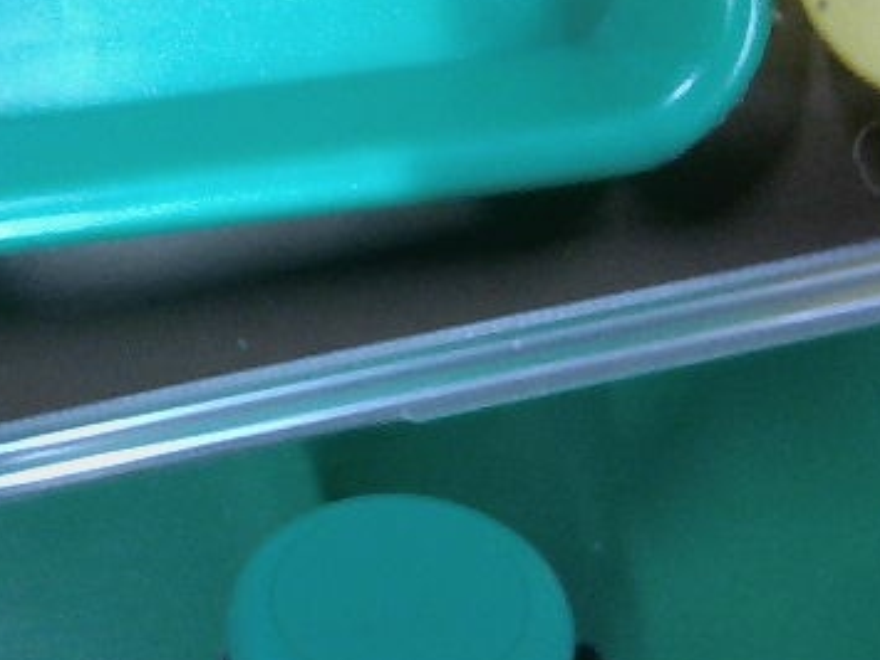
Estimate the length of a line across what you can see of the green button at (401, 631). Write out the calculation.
Actual span ~ 4.1 cm
Endpoints: (229, 631), (573, 631)
Apparent span = 573 - 229 = 344 px
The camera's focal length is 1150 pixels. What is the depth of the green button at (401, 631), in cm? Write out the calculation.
Distance from the camera = focal length * actual span / apparent span = 1150 * 4.1 / 344 = 13.7 cm
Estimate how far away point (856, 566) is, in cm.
18.0
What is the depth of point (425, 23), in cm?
21.9
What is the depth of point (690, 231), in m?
0.23
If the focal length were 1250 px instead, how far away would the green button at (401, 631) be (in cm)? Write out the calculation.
Distance from the camera = focal length * actual span / apparent span = 1250 * 4.1 / 344 = 14.9 cm
